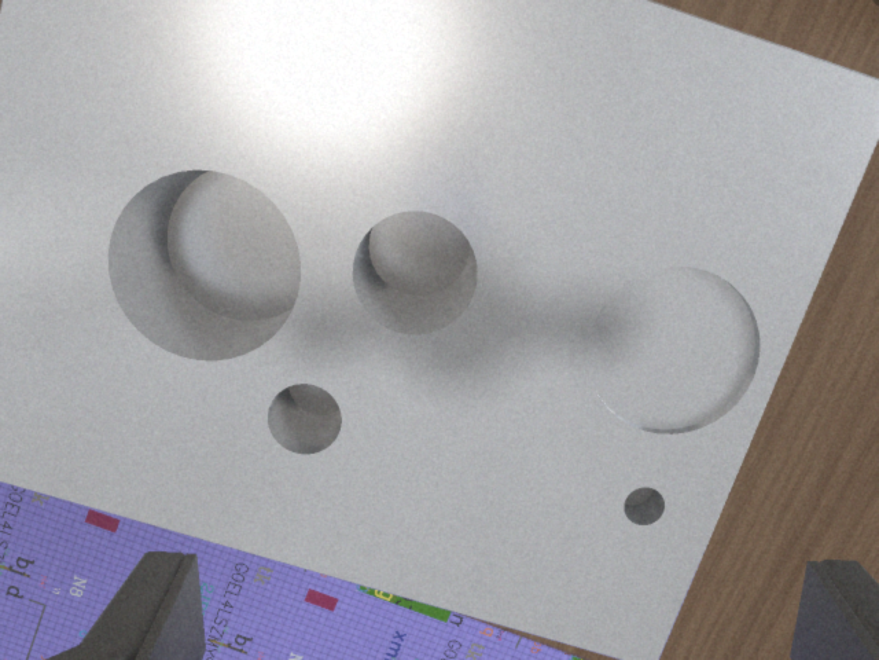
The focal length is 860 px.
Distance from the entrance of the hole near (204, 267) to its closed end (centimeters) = 4.6 cm
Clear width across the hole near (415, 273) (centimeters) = 3.0 cm
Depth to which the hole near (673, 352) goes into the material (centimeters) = 0.3 cm
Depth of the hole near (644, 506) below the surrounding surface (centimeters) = 1.3 cm
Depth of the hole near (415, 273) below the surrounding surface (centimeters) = 5.2 cm
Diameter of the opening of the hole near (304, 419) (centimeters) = 1.9 cm
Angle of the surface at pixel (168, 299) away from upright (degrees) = 0 deg
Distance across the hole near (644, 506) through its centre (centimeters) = 1.1 cm
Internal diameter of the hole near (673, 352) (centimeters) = 4.3 cm
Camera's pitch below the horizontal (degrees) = 77 deg
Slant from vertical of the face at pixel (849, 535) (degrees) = 90 deg
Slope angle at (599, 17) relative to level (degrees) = 0 deg
